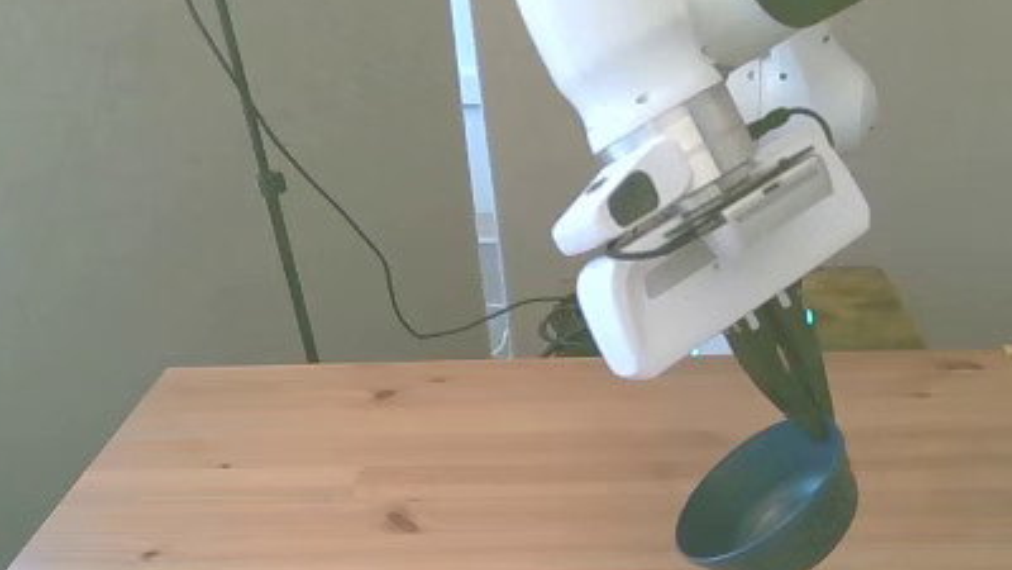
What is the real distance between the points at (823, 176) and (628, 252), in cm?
14.8
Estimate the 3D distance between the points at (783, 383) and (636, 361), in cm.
10.3
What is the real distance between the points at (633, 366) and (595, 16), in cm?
18.9
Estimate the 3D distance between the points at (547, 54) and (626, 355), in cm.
17.6
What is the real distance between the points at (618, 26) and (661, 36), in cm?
2.5
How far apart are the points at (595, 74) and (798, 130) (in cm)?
13.8
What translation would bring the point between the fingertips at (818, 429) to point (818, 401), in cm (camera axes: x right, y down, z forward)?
-0.3, -1.7, -1.2
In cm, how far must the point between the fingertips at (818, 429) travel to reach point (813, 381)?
3.3
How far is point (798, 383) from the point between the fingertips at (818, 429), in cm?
3.7
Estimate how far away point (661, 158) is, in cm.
54.9
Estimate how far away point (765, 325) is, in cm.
60.4
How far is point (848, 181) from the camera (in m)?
0.623
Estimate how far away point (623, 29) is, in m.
0.538
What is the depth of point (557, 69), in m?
0.562
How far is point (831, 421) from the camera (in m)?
0.622
